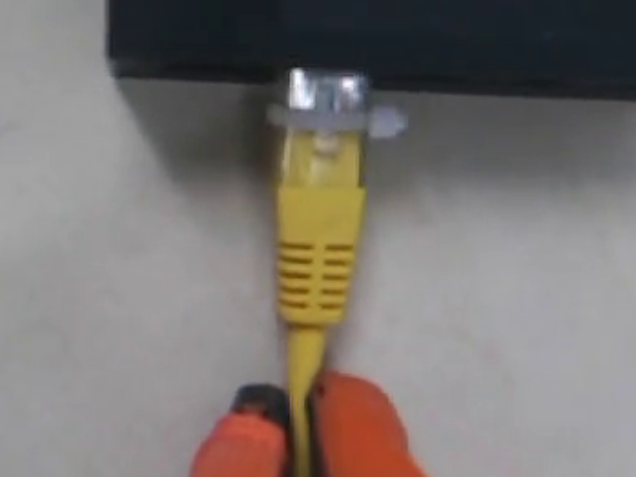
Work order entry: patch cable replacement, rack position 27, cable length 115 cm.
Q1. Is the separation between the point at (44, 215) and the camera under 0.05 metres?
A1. no

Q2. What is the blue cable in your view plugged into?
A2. The cable is yellow, not blue, and its connector is at the edge of a black object.

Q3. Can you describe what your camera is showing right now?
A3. A yellow network cable with a clear plug and a white tie around it meets the edge of a black object, while orange-red gripper fingers hold the cable from below on a pale surface.

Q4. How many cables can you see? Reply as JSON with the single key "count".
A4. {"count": 1}

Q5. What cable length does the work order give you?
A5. 115 cm

